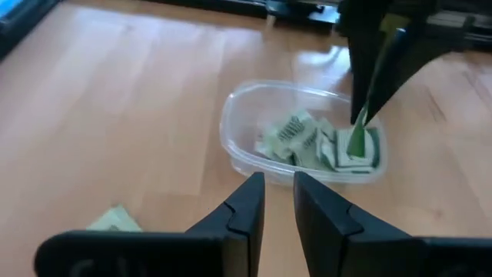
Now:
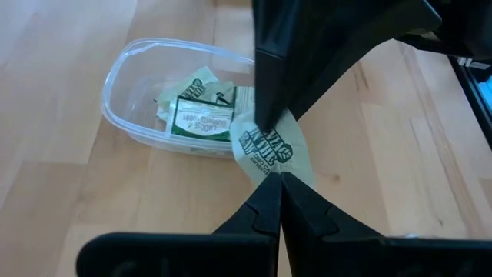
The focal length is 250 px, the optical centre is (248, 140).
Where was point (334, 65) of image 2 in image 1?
moved
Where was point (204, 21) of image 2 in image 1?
[282, 64]
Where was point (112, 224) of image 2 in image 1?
hidden
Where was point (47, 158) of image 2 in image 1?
[164, 189]
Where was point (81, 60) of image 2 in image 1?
[183, 101]
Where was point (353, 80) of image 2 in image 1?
[430, 115]
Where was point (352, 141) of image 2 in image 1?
[445, 175]
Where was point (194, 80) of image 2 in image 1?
[292, 117]
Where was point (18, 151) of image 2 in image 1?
[140, 182]
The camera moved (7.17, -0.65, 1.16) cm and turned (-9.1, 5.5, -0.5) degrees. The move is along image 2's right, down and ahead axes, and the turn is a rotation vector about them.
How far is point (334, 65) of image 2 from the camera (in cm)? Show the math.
In image 1: it moved, so can't triangulate
Depth by eye ≈ 11.2 cm
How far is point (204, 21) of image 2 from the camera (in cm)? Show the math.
In image 1: (282, 64)
Lens distortion: small
With the camera's turn undone = (282, 64) rotated by (9.1, -5.5, 0.5) degrees = (260, 19)
Parallax in x = 260 − 204 = 56 px
Pixels from centre = 260 − 248 = 12 px
Depth = (focal length × move right − pixels from centre × move ahead) ÷ parallax = (250 × 7.17 − 12 × 1.16) ÷ 56 = (1792.5 − 13.92) ÷ 56 = 1778.58 ÷ 56 = 31.8 cm
